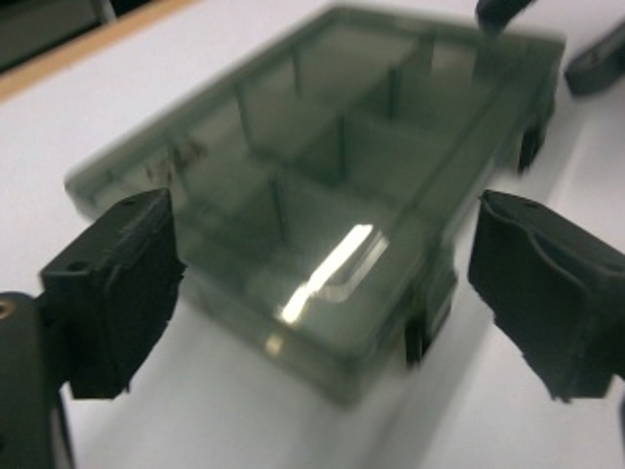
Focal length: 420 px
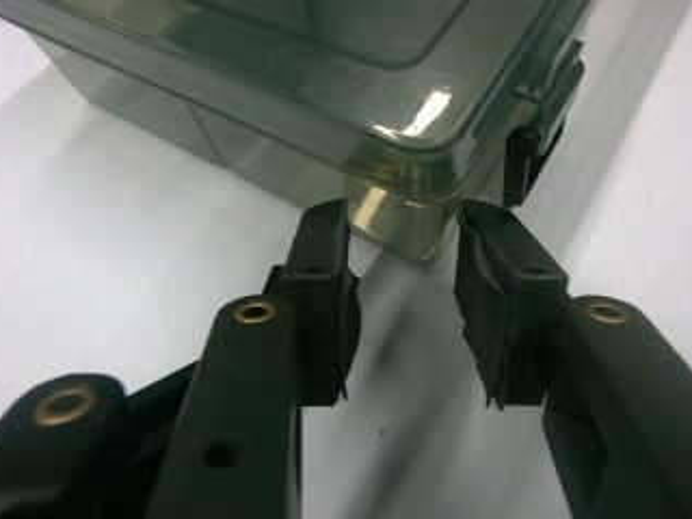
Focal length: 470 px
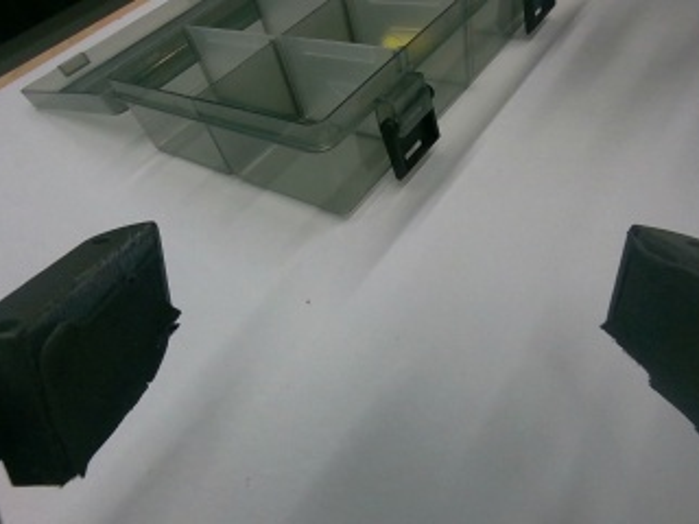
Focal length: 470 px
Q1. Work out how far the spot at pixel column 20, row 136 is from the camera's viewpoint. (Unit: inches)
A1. 11.4

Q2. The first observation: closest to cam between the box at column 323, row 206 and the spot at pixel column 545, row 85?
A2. box at column 323, row 206

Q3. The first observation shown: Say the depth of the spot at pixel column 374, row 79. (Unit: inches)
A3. 8.6

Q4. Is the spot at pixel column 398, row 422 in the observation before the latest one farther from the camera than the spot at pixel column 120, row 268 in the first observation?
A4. yes

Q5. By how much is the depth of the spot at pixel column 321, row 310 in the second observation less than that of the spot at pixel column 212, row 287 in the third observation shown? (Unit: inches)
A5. 3.8

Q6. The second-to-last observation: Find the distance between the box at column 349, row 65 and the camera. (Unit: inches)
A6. 3.3

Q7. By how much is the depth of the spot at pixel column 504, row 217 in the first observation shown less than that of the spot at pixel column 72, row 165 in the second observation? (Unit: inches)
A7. 2.0

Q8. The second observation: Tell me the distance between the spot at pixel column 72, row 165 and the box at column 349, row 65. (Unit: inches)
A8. 4.0

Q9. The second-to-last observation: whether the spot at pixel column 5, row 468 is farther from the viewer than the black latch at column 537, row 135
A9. no

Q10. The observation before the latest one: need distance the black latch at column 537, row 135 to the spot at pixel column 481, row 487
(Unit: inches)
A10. 2.8

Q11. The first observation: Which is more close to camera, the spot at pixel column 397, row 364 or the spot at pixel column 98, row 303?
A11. spot at pixel column 98, row 303

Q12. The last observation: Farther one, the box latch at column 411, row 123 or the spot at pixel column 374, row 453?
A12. box latch at column 411, row 123

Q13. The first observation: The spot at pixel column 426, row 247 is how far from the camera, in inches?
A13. 5.0

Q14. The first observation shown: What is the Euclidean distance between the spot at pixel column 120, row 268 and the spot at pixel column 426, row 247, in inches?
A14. 3.4

